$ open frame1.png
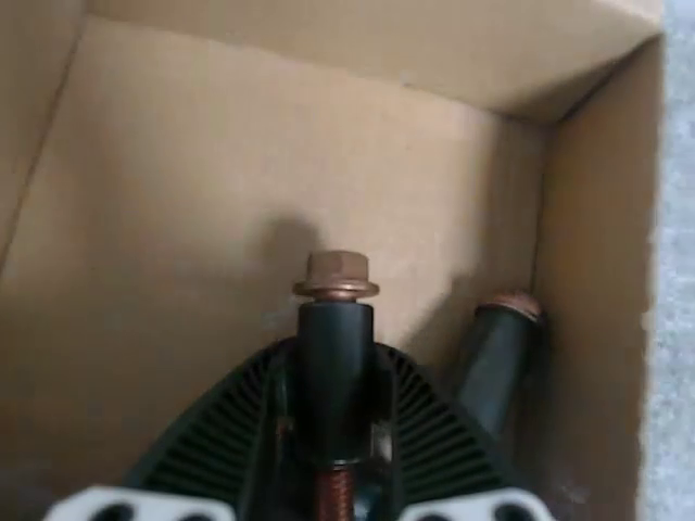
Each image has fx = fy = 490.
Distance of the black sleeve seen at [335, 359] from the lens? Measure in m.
0.113m
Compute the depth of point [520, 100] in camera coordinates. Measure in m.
0.172m
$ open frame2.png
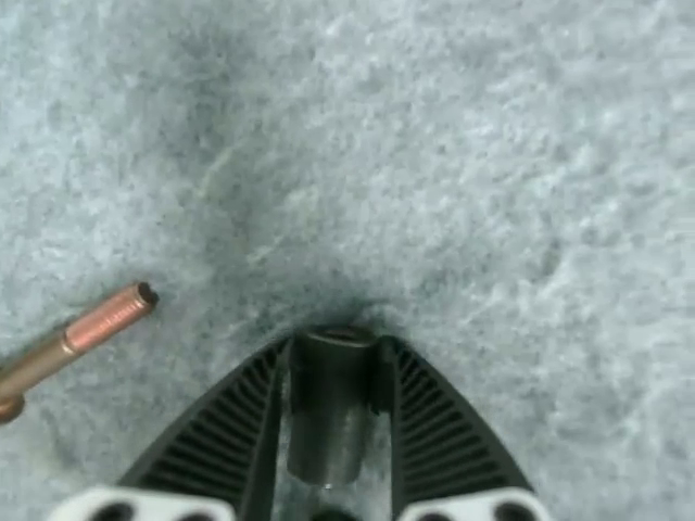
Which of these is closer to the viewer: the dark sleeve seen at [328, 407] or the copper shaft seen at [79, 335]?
The dark sleeve
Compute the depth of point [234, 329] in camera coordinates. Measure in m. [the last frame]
0.122m
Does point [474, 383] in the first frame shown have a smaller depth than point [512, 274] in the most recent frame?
No
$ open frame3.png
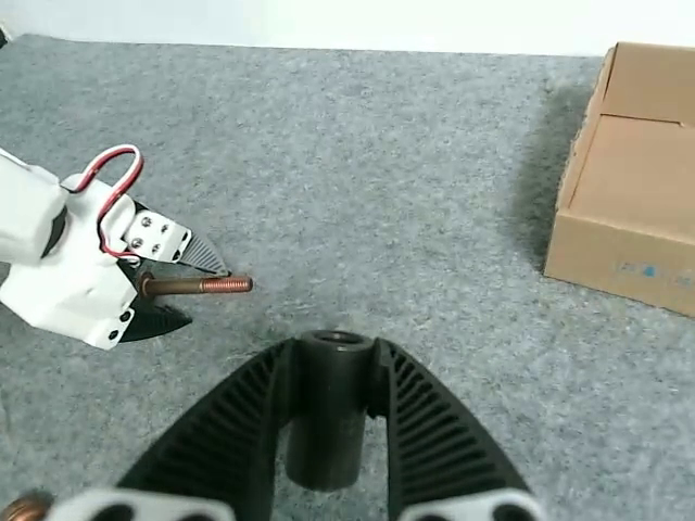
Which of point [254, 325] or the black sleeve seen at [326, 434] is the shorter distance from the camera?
The black sleeve seen at [326, 434]
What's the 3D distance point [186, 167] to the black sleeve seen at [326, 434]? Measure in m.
0.315m
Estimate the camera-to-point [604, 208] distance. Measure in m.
0.286m
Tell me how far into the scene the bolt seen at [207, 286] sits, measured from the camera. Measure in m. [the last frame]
0.290m
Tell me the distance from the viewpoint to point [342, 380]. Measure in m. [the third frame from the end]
0.112m
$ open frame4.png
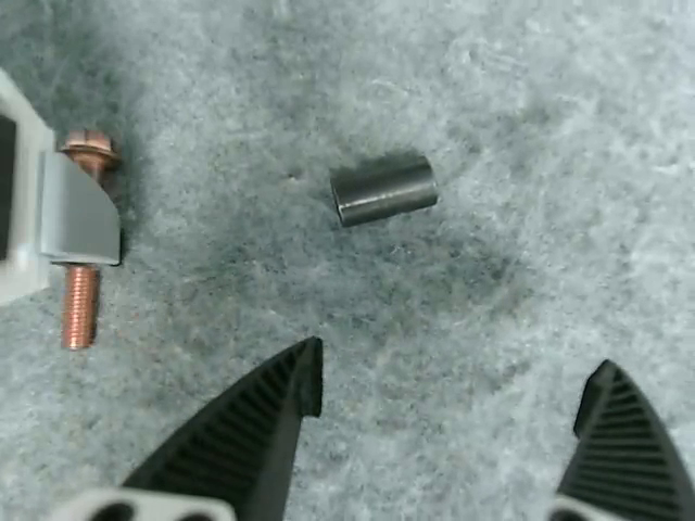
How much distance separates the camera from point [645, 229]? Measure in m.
0.170m
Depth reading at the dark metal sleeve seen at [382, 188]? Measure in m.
0.162m
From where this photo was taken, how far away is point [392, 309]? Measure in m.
0.164m
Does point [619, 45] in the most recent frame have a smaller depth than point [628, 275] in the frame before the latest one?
Yes
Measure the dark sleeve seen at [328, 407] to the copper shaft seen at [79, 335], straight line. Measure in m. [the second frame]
0.071m
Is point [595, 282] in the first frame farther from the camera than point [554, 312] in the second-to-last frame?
No
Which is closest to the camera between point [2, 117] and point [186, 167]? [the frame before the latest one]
Point [186, 167]
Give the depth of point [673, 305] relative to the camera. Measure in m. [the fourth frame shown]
0.164m
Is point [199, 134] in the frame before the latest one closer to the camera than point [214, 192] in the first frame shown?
No
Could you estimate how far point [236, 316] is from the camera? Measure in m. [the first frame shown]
0.147m
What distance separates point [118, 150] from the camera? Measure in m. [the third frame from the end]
0.129m
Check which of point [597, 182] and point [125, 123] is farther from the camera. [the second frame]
Point [125, 123]
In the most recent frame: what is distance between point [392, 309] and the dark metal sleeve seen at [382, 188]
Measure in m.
0.041m
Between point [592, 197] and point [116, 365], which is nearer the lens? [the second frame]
Point [592, 197]
